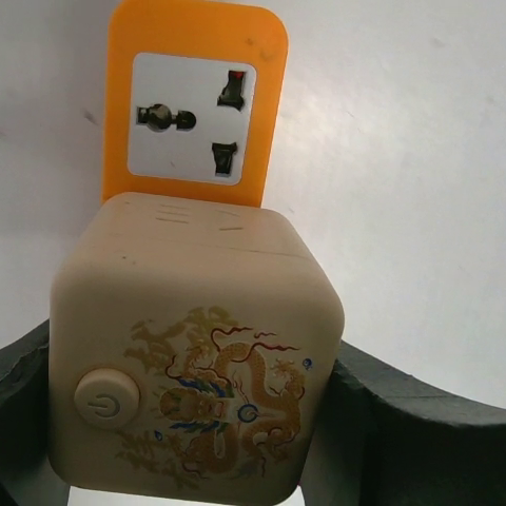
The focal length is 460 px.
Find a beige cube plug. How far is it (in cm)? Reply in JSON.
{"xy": [197, 318], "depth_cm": 7.7}
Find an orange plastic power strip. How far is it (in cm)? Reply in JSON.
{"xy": [197, 28], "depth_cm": 11.5}
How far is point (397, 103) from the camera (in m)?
0.188
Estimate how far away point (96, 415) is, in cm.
8.2
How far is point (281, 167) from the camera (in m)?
0.193
